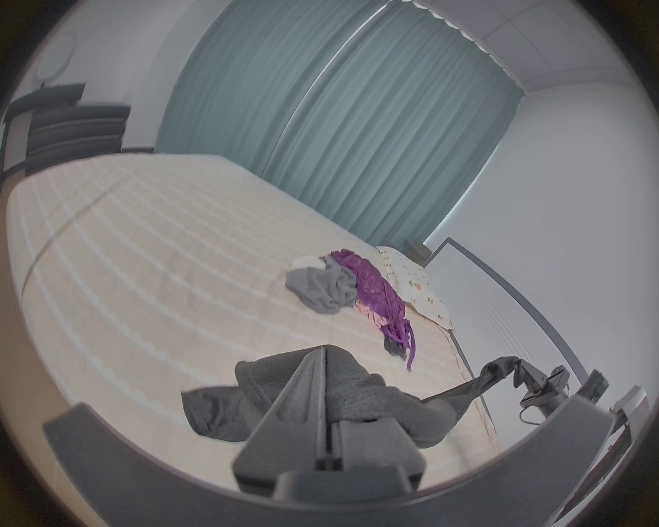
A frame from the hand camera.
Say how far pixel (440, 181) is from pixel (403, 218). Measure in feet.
Just about 1.7 feet.
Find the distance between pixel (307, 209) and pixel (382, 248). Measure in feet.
Around 2.2 feet.
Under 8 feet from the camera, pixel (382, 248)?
yes
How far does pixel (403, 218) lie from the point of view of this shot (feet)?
The depth is 5.3 feet.
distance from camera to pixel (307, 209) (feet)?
Around 4.1 feet.
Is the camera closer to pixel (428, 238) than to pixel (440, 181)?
no
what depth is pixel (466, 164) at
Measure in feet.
4.2 feet, roughly.
